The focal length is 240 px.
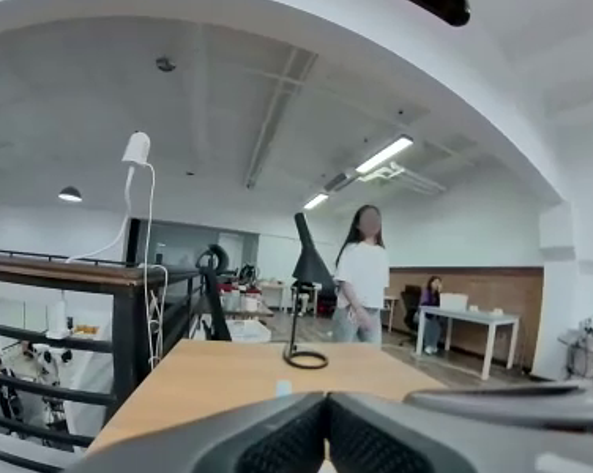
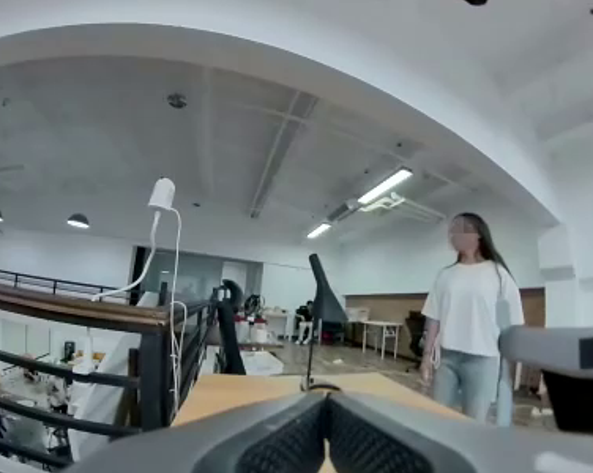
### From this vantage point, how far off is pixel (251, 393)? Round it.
approx. 69 cm

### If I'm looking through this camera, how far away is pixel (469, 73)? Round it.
approx. 169 cm

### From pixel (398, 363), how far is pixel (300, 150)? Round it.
approx. 410 cm

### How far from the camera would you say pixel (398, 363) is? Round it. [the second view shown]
approx. 376 cm

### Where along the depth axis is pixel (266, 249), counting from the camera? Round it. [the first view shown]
approx. 558 cm

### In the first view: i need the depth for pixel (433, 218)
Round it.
approx. 389 cm

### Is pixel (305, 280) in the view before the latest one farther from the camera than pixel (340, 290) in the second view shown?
no

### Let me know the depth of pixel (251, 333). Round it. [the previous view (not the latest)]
approx. 129 cm

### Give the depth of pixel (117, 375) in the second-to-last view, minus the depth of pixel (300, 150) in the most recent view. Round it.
-315 cm

